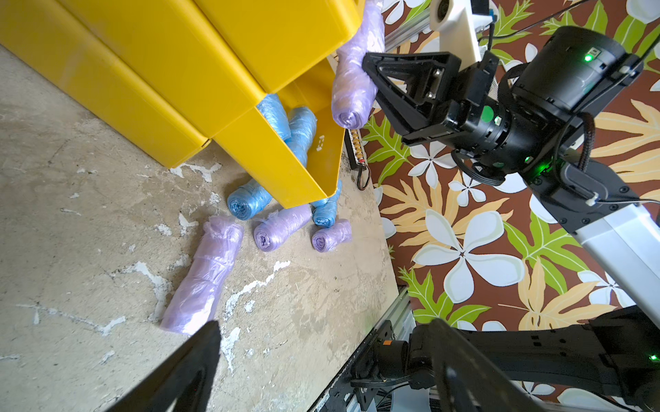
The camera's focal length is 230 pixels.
How far is it from the fingertips to the lilac roll located at column 191, row 309 in centimetres? Roughly is fine.
16 centimeters
How close are the fingertips to the blue roll located at column 324, row 212, distance-wise in centimetres? Roughly is fine.
32 centimeters
